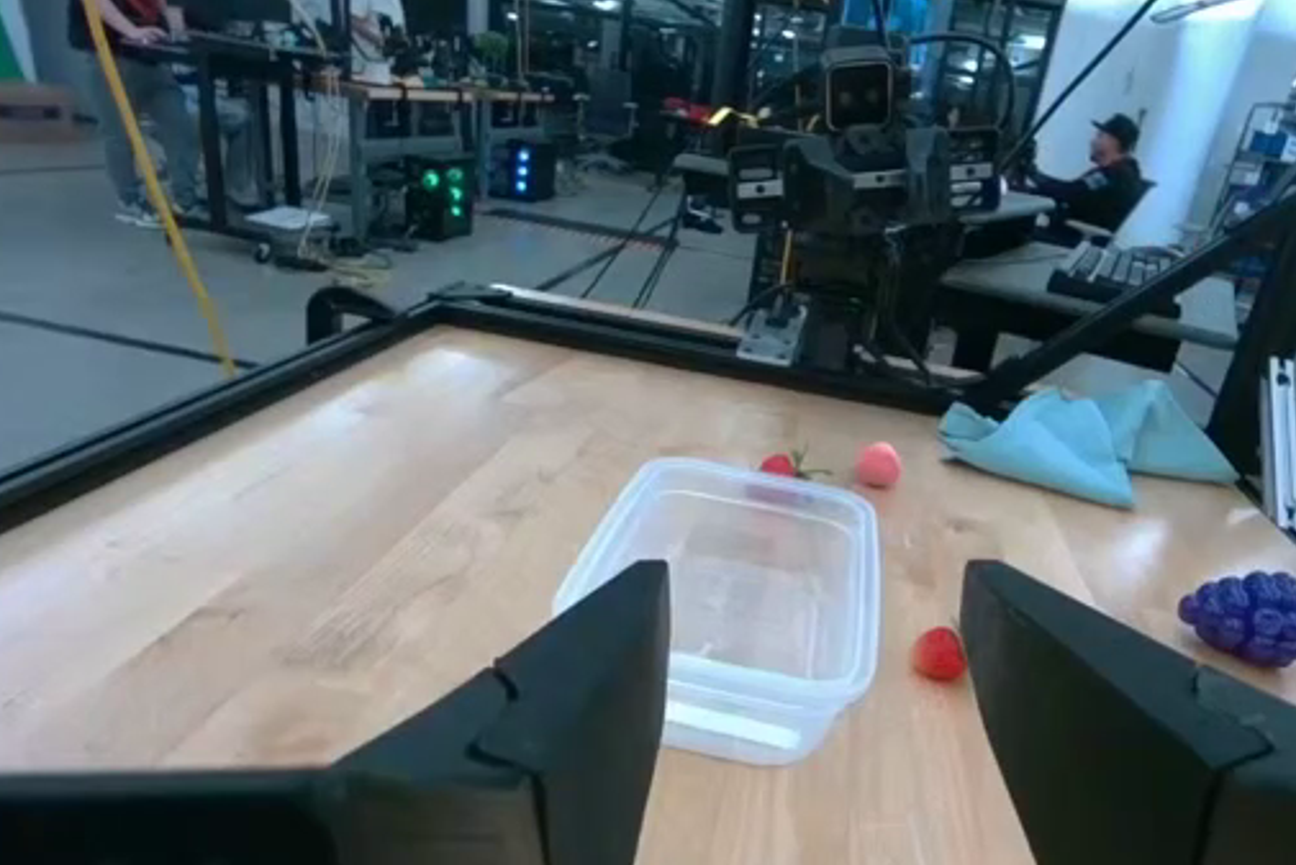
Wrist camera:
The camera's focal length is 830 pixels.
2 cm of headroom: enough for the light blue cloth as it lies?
no
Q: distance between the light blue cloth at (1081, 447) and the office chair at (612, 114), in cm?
~375.6 cm
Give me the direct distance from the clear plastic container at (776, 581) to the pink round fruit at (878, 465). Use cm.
~16.3 cm
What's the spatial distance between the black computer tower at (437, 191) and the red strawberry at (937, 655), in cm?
~376.7 cm
